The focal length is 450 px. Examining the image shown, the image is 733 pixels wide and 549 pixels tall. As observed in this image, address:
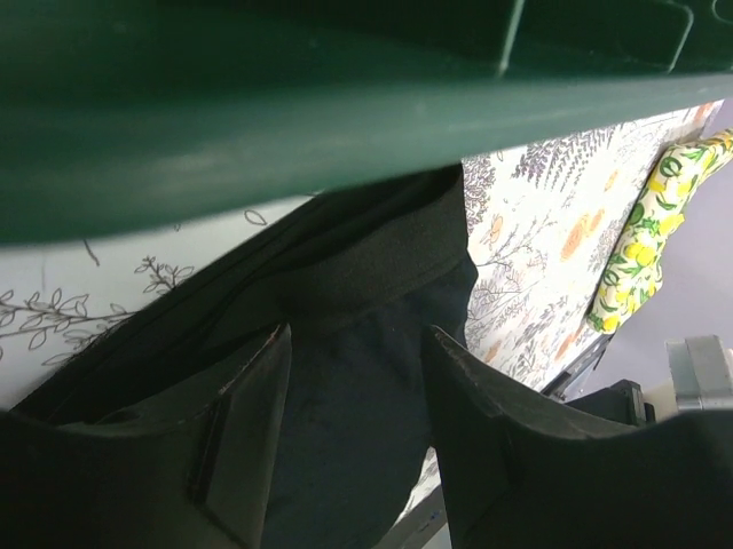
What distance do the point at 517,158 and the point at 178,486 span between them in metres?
0.217

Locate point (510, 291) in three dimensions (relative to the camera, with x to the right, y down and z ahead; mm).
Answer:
(105, 9, 310)

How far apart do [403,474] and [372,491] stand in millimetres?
29

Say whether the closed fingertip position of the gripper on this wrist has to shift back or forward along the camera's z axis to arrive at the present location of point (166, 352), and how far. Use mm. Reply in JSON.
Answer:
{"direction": "back", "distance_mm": 25}

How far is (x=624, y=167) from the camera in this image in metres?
0.373

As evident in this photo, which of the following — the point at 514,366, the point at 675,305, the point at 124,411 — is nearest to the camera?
the point at 124,411

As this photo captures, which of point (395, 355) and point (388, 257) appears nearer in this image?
point (388, 257)

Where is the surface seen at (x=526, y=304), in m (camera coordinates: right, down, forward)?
(0.132, 0.020, 0.350)

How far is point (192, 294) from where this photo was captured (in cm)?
12.4

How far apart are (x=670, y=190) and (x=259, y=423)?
48.0cm

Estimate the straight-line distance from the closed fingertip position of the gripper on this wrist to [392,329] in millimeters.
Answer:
53

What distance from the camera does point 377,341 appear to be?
195 millimetres

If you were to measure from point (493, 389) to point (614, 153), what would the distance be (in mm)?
322

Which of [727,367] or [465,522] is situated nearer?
[465,522]

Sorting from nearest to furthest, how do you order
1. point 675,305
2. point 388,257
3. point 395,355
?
point 388,257 < point 395,355 < point 675,305

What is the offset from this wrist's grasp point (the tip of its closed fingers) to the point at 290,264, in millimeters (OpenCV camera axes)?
(-20, -22, -8)

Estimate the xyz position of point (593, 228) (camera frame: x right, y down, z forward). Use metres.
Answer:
(0.207, -0.044, 0.391)

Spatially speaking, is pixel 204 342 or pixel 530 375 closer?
pixel 204 342

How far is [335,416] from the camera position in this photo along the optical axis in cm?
19.7

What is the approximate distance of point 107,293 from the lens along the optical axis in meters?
0.108

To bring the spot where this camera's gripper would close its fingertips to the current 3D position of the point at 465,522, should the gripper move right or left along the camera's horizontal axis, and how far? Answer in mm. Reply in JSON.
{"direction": "right", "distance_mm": 23}

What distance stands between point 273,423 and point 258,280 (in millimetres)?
42

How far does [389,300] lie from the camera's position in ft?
0.577

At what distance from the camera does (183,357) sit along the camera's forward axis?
12.9cm

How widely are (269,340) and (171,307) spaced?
1.10 inches

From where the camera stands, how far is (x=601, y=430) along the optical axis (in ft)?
0.211

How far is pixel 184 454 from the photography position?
0.063 m
